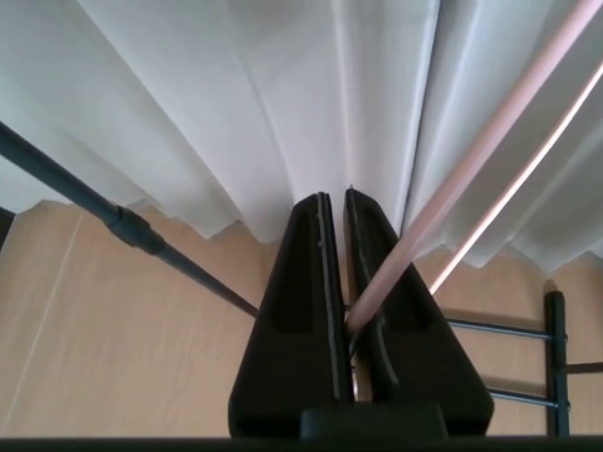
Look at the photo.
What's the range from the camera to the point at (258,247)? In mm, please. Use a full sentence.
From the lens, the point at (258,247) is about 1322 mm away.
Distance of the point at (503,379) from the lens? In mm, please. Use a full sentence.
The point at (503,379) sits 1054 mm from the camera.
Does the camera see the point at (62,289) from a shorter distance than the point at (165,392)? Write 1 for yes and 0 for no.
0
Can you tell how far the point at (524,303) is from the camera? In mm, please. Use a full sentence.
The range from the camera to the point at (524,303) is 1134 mm.
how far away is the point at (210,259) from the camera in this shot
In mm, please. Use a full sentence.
The camera sees the point at (210,259) at a depth of 1329 mm.
